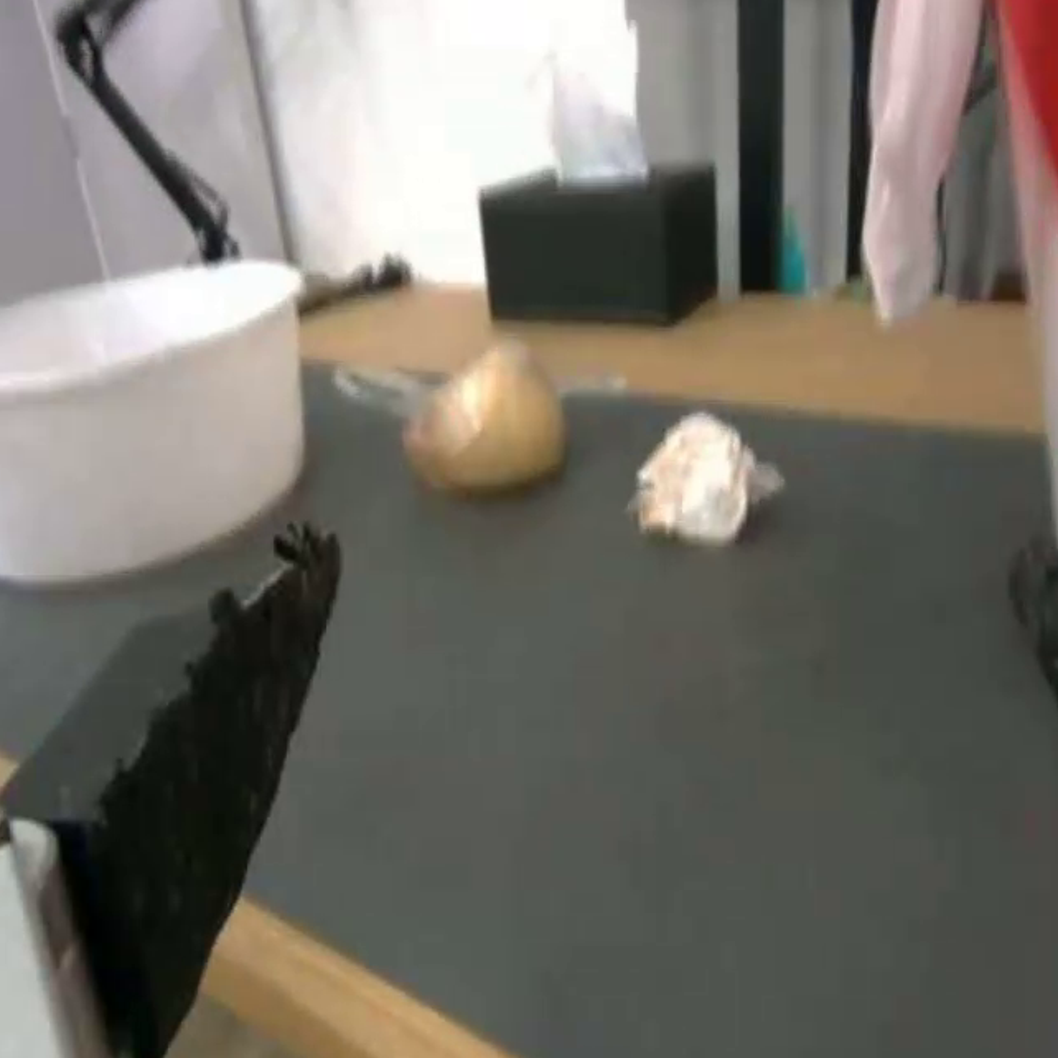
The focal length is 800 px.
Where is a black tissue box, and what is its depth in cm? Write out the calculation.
Position in the image: (589, 249)
Endpoints: (485, 252), (715, 243)
Apparent size = sqrt((715 - 485)^2 + (252 - 243)^2) = 230 px
Actual size: about 22.7 cm
Depth = focal length * actual size / apparent size = 800 * 22.7 / 230 = 79.0 cm
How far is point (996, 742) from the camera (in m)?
0.279
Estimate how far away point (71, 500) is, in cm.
40.1
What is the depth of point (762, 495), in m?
0.415
